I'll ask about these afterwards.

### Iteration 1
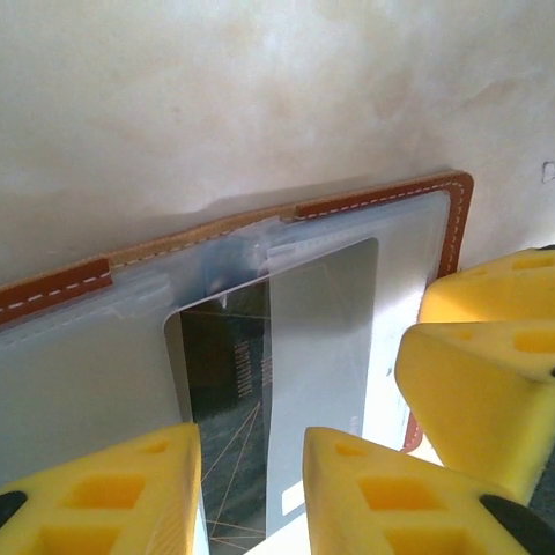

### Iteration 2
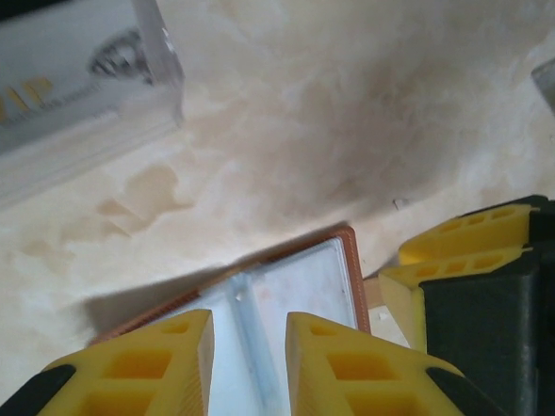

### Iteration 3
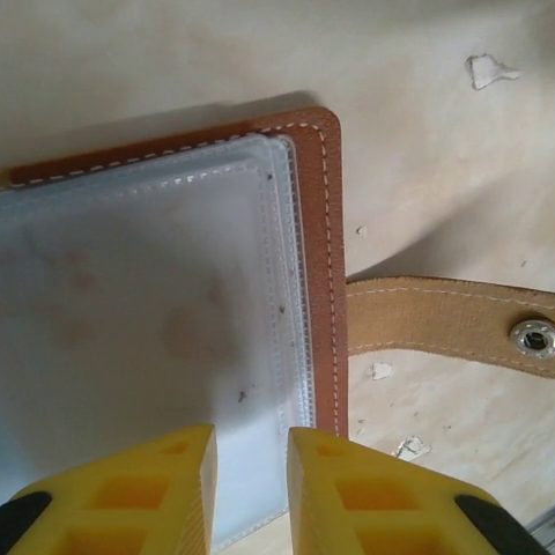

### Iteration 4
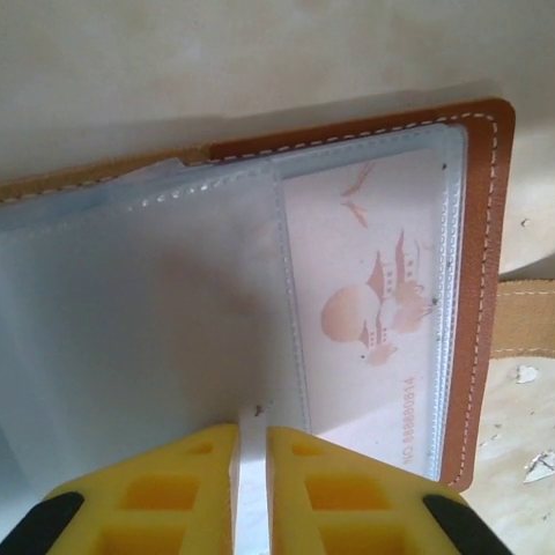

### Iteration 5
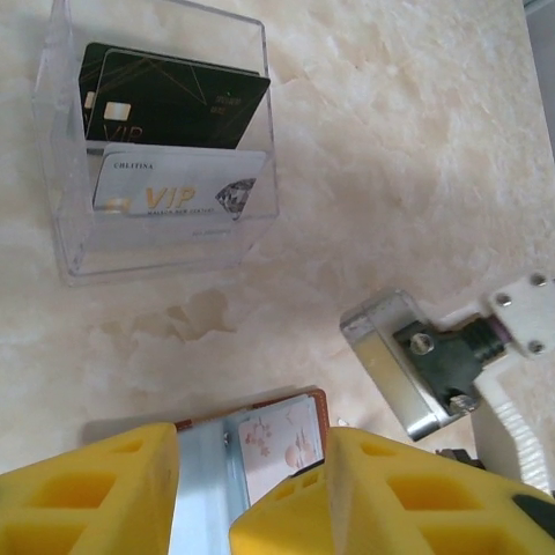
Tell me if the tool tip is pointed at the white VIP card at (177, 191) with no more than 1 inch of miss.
No.
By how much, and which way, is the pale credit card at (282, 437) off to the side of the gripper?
Right: 0.7 inches.
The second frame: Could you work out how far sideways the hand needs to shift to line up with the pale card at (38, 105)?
Left: 3.1 inches.
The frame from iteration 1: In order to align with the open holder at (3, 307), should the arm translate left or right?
Left.
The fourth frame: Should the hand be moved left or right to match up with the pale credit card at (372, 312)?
Right.
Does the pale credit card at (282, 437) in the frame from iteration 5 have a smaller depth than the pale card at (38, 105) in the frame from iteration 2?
No.
